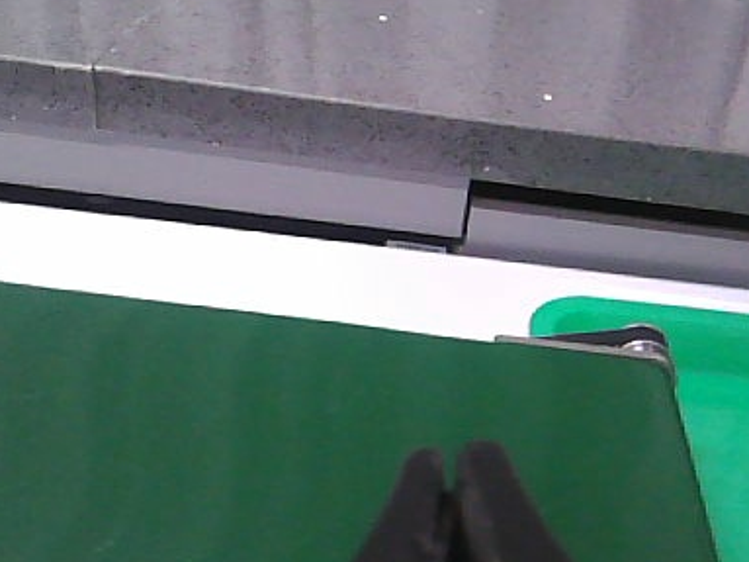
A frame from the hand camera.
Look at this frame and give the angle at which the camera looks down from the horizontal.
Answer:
29°
